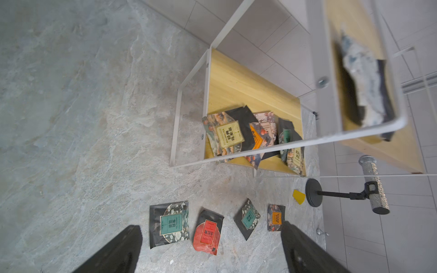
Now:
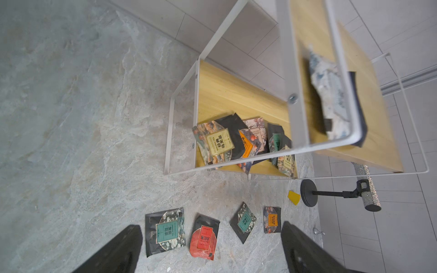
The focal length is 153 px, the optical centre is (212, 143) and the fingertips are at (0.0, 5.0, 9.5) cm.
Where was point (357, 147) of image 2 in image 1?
[384, 141]
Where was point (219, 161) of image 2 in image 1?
[228, 153]
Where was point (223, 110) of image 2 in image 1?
[234, 102]
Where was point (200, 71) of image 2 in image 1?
[212, 60]
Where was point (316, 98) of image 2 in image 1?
[347, 83]
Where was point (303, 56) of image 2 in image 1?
[334, 39]
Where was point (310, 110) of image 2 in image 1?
[342, 95]
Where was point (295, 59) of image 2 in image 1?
[327, 39]
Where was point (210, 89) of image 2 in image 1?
[221, 79]
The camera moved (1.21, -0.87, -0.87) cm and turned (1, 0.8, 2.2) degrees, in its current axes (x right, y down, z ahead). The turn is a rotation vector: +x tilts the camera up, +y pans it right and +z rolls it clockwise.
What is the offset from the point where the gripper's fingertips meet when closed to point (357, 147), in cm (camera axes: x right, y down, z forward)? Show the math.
In image 1: (384, 141)
Lens distortion: small
Corrected for the turn = (384, 141) rotated by (-1, -0.8, -2.2) degrees = (379, 137)
Disparity in x = 379 - 357 = 22 px
Pixels from centre = 379 - 212 = 167 px
Depth = (focal length * move right - pixels from centre * move ahead) / disparity = (153 * 1.21 - 167 * (-0.87)) / 22 = (185.13 - (-145.29)) / 22 = 330.42 / 22 = 15.0 cm
Right of the camera = (x - centre x) * depth / focal length = (357 - 212) * 15.0 / 153 = 14.2 cm
Down from the camera = (y - centre y) * depth / focal length = (147 - 143) * 15.0 / 153 = 0.4 cm
Offset = (right, down, depth) - fingertips = (14.2, 0.4, 15.0) - (0.0, 5.0, 9.5) = (14.2, -4.6, 5.5) cm
Between the fingers? no
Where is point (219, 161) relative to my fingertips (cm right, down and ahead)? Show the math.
In image 1: (228, 153)
Lens distortion: small
Corrected for the turn = (228, 153) rotated by (-1, -0.8, -2.2) degrees = (226, 155)
Disparity in x = 226 - 219 = 7 px, too small to triangulate
Depth: about 25.9 cm
Right of the camera = (x - centre x) * depth / focal length = (219 - 212) * 25.9 / 153 = 1.2 cm
Down from the camera = (y - centre y) * depth / focal length = (161 - 143) * 25.9 / 153 = 3.0 cm
Offset = (right, down, depth) - fingertips = (1.2, 3.0, 25.9) - (0.0, 5.0, 9.5) = (1.2, -2.0, 16.4) cm
Between the fingers? no
